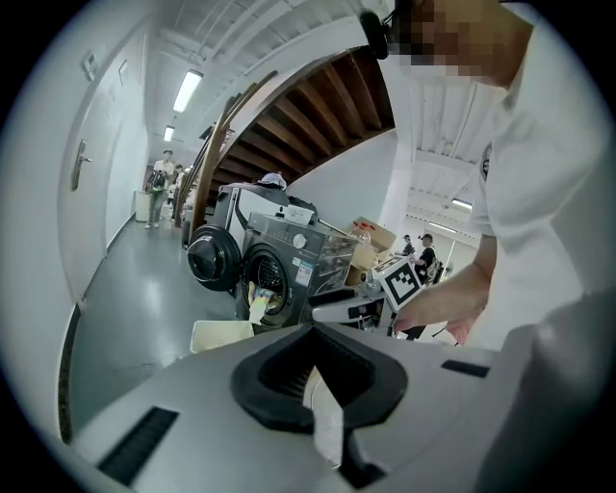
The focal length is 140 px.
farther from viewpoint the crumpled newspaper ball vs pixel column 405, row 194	Crumpled newspaper ball not visible.
